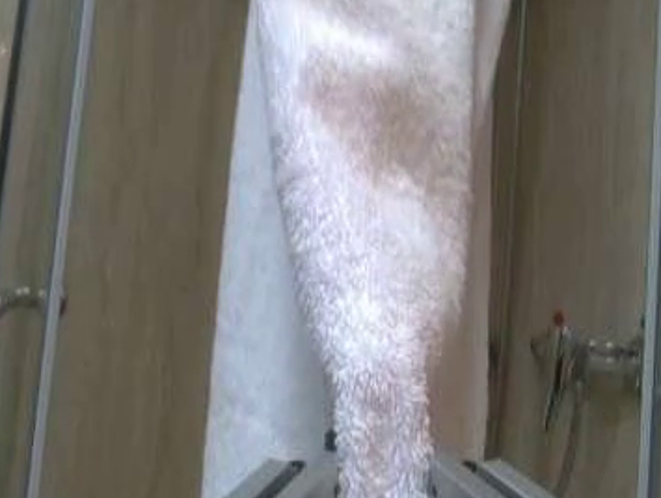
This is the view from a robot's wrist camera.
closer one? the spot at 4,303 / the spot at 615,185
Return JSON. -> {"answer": "spot at 4,303"}
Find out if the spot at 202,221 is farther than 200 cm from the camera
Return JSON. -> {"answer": false}
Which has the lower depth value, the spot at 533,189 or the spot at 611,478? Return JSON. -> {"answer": "spot at 611,478"}
